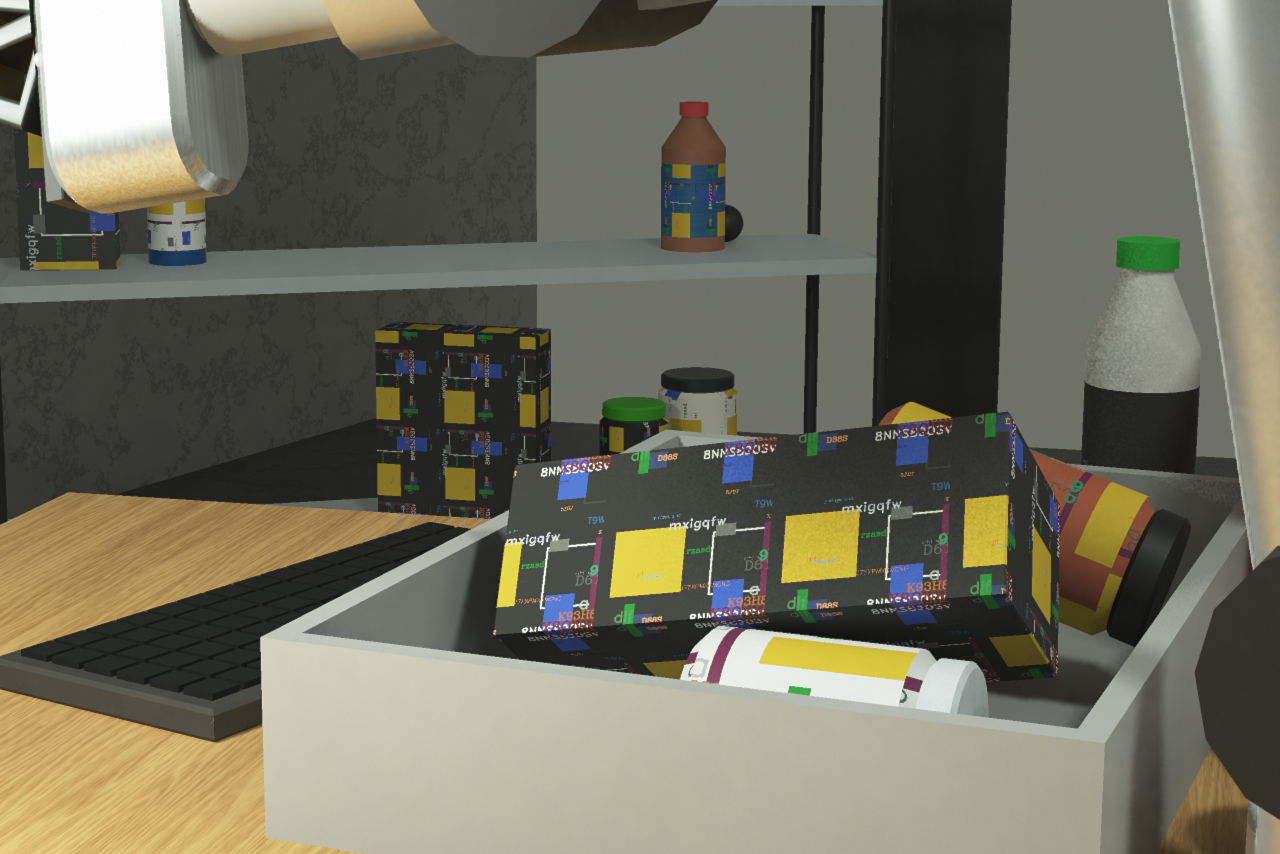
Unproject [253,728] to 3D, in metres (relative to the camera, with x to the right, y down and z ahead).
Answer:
(-0.158, 0.123, 1.013)

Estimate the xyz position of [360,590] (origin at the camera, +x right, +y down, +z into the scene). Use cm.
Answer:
(-10.6, 6.2, 93.9)

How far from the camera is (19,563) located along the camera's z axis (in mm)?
1270

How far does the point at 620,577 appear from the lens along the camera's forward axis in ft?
3.138

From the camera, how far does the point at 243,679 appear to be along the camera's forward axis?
1.021 metres

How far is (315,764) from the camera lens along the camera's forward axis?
0.878 metres

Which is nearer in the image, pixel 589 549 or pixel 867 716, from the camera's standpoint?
pixel 867 716

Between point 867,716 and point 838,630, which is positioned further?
point 838,630

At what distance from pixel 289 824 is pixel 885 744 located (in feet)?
0.746

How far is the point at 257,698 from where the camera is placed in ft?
3.319

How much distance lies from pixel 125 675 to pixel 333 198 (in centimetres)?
466.8

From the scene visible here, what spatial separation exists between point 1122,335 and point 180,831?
53.1cm

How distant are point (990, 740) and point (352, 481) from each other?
4.475 meters

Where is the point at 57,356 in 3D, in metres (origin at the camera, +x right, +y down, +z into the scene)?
(-1.147, -0.139, 4.876)

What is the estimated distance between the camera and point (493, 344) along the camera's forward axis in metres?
2.471

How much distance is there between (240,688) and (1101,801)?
0.395 m

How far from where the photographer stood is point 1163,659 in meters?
0.864

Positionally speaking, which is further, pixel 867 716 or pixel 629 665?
pixel 629 665

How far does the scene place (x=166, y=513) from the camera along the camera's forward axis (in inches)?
54.31

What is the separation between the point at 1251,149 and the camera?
1.894 ft

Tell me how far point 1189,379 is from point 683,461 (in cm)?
33.6
